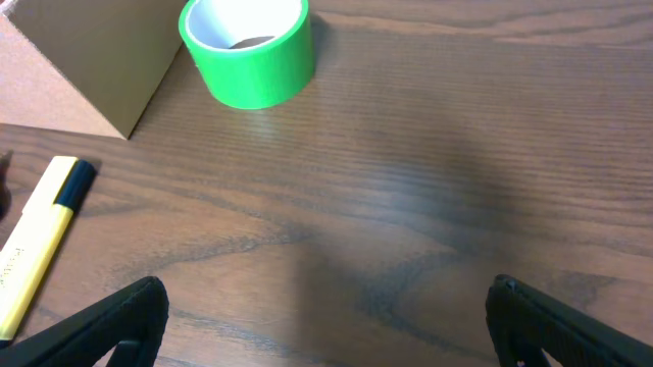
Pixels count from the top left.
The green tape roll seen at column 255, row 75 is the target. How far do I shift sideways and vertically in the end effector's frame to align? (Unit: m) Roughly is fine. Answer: Left by 0.05 metres, then up by 0.04 metres
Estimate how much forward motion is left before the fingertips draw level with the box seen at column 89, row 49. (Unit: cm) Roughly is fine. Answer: 13 centimetres
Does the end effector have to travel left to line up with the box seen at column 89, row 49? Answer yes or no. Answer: Yes
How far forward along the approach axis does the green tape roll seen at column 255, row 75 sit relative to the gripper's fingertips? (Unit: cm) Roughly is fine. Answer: 15 centimetres
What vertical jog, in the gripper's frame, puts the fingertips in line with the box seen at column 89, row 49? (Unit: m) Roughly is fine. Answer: Up by 0.06 metres
